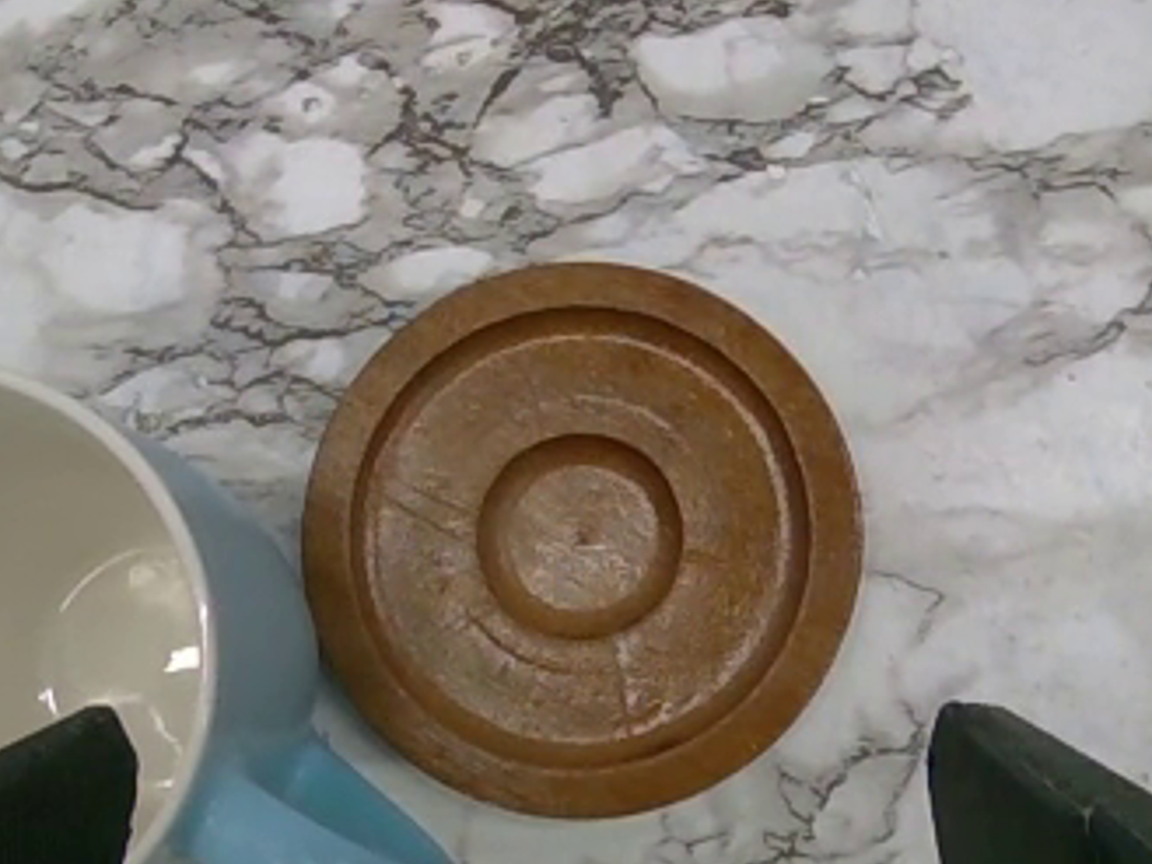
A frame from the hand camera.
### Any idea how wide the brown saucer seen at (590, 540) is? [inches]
4.3 inches

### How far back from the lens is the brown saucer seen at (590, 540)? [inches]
10.7 inches

